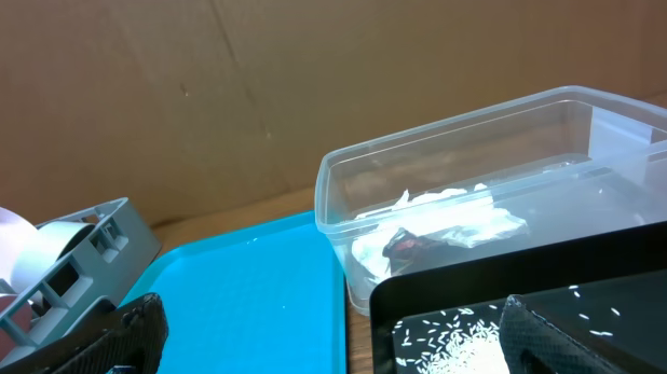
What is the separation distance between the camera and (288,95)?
0.578m

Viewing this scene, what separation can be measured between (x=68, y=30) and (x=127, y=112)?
0.143m

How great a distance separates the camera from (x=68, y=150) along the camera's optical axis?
633mm

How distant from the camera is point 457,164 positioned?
18.33 inches

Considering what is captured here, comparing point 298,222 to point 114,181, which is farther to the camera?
point 114,181

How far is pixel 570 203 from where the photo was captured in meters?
0.296

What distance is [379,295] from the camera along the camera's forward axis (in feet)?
0.992

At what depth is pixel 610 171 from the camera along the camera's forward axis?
0.269 meters

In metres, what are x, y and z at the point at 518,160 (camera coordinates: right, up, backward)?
(0.245, 0.036, -0.462)

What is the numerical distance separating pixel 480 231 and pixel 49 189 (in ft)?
2.546

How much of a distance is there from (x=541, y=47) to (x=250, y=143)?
494 mm

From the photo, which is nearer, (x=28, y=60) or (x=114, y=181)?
(x=28, y=60)

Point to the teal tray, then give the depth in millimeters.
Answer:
(249, 294), 417 millimeters

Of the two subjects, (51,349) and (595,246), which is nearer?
(51,349)

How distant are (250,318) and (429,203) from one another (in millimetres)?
232

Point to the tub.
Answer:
[464, 187]

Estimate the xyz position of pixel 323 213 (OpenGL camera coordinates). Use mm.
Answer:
(-9, -25, -327)

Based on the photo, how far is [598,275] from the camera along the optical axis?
28.7 centimetres

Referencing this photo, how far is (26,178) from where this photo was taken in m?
0.663
